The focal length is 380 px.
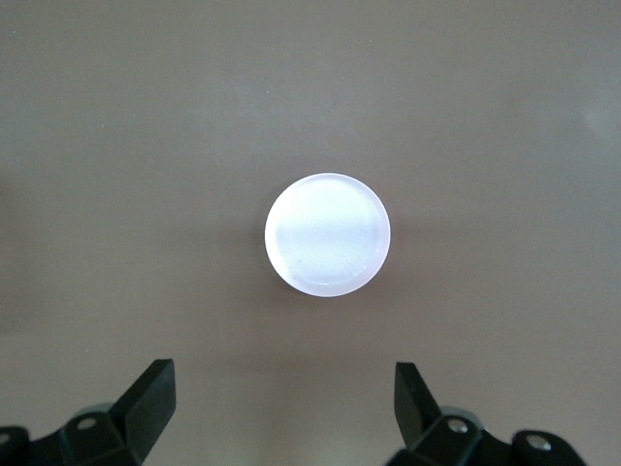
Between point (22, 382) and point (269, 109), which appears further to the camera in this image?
point (22, 382)

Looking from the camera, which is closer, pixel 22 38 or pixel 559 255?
pixel 22 38

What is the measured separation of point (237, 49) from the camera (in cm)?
51.9

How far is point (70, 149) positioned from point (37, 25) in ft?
0.545

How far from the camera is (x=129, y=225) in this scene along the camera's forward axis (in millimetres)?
559

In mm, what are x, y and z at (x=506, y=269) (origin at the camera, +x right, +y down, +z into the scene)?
(304, 55, 588)

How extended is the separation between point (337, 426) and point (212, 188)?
0.440 m

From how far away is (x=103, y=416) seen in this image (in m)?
0.114

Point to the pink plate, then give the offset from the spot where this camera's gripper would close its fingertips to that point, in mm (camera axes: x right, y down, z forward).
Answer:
[329, 234], offset (36, -60, 404)

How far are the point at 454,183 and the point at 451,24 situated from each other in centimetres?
22.1

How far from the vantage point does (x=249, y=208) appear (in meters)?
0.560

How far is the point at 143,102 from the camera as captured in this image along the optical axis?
20.77 inches

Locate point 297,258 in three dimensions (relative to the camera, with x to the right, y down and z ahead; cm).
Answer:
(-2.4, 3.7, 57.3)

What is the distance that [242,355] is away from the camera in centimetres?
60.1

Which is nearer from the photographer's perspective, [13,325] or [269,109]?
[269,109]

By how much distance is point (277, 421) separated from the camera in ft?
2.046

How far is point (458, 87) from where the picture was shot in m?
0.537

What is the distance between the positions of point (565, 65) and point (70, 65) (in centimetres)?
70.1
